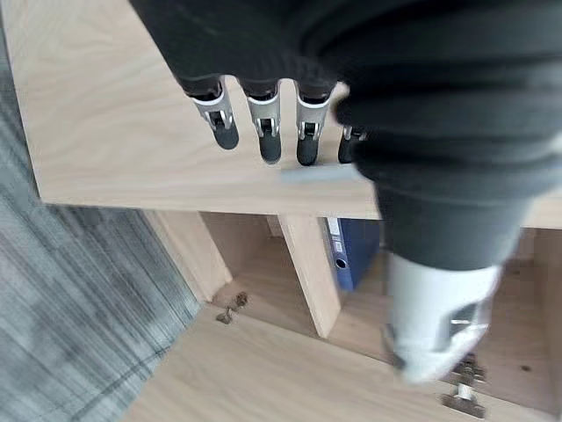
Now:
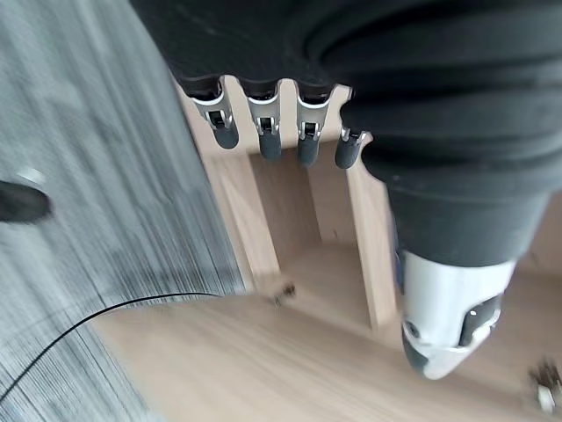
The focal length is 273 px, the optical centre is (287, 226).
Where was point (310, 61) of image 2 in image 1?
on the gripper
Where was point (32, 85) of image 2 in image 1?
out of view
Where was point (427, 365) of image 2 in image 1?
on the gripper
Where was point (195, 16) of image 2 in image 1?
on the gripper
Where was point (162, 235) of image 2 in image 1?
[88, 272]
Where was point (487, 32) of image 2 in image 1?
on the gripper
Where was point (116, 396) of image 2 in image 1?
out of view
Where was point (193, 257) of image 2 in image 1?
[131, 285]
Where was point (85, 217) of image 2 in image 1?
out of view
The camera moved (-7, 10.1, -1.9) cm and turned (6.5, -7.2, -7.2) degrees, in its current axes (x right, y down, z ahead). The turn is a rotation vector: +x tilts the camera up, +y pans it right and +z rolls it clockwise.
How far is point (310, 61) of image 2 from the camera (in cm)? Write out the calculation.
Same point in image 1: it moves with the camera, so can't triangulate
Depth ≈ 6.5 cm
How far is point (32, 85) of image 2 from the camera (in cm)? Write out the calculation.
Same point in image 1: out of view, so can't triangulate
Depth ≈ 47.8 cm
